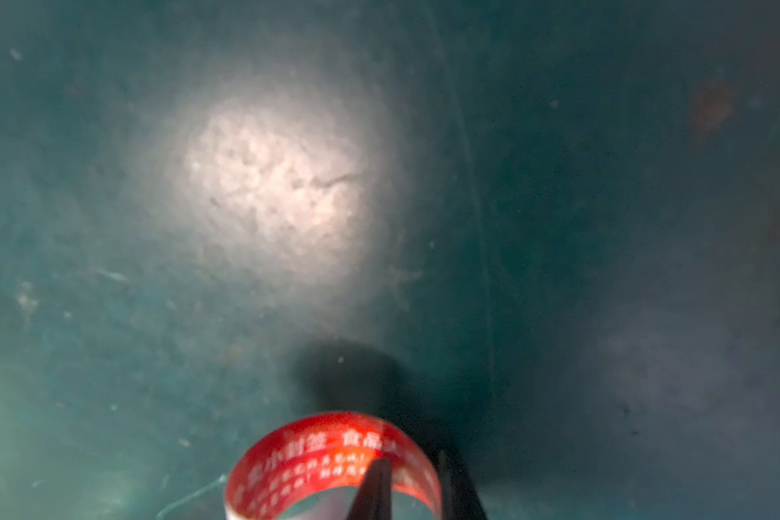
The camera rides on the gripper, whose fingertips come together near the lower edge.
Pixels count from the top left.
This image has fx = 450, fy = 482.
Input: Need to know: does aligning with the peeled label near (x=311, y=461) require a leftward move of the jaws? Write 1 for yes and 0 for no.
Output: 1
Input: Please tell me the depth of the peeled label near (x=311, y=461) as seen from the camera. A rough figure will do.
Output: Around 3 in.
